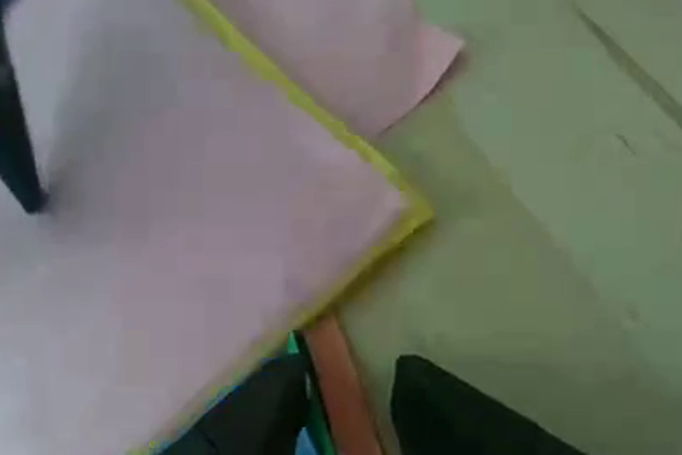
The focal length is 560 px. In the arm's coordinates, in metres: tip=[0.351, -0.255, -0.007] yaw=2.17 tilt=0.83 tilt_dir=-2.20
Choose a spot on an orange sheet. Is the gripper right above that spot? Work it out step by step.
Orange sheet: at (344, 428)
Going straight down, the gripper lands at: (345, 384)
Offset right in the picture ≈ -0.001 m
Offset up in the picture ≈ -0.008 m
Picture right, in the arm's axes = (cos(yaw), sin(yaw)) = (cos(2.17), sin(2.17)) = (-0.564, 0.826)
Picture up, in the arm's axes = (-sin(yaw), cos(yaw)) = (-0.826, -0.564)
Move = offset right * picture right + offset up * picture up = -0.001 * (-0.564, 0.826) + (-0.008) * (-0.826, -0.564) = (0.007, 0.004) m
New position = tip + move = (0.351, -0.255) + (0.007, 0.004) = (0.358, -0.251) m
Length of the move = sqrt(0.007^2 + 0.004^2) = 0.008 m
Lined up (within 0.02 m)? 0.008 < 0.02, so yes
